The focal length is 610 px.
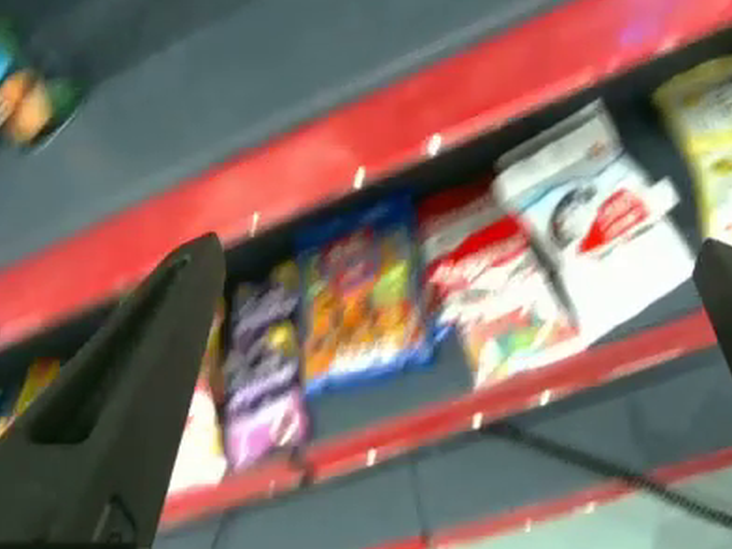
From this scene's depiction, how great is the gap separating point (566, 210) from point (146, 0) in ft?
1.440

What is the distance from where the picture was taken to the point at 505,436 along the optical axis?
0.992m

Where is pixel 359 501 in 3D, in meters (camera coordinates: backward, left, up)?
(-1.053, 0.009, -0.392)

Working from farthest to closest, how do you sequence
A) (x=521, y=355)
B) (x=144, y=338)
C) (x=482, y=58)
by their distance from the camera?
1. (x=521, y=355)
2. (x=482, y=58)
3. (x=144, y=338)

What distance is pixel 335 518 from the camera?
1.060 metres

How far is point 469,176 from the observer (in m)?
0.786

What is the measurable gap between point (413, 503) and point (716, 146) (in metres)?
0.708

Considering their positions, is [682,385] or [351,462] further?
[682,385]

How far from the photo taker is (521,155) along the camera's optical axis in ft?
2.351

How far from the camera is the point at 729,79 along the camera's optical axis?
0.669 m

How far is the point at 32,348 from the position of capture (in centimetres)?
96.6

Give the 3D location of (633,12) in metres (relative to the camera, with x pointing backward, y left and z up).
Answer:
(-0.283, -0.127, 0.124)

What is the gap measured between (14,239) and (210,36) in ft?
0.596

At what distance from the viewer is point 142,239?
0.368 m

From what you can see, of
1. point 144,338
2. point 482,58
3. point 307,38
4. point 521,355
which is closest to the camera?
point 144,338

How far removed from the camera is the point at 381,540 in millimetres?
1010

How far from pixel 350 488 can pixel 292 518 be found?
4.71 inches

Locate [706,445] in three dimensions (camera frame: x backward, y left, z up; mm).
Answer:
(-860, -502, -253)

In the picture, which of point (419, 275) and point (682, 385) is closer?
point (419, 275)

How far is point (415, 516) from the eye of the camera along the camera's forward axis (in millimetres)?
1002

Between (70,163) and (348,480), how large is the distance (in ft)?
2.635

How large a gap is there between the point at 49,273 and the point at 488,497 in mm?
779

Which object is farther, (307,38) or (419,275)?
(419,275)
